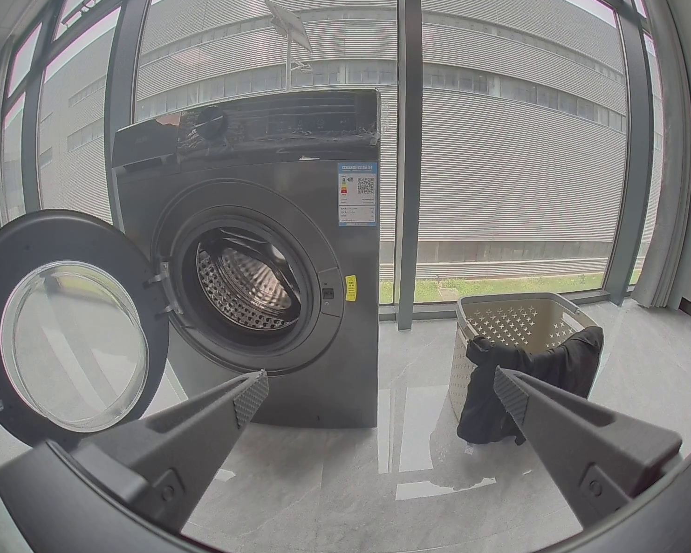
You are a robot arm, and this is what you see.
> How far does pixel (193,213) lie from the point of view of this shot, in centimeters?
42.8 centimeters
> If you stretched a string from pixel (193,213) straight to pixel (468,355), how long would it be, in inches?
25.0 inches
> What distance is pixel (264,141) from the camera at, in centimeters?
35.6 centimeters
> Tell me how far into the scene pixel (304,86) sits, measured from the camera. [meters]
0.844 meters
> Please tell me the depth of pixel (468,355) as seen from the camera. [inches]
18.6 inches
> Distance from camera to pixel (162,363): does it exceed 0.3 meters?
Yep
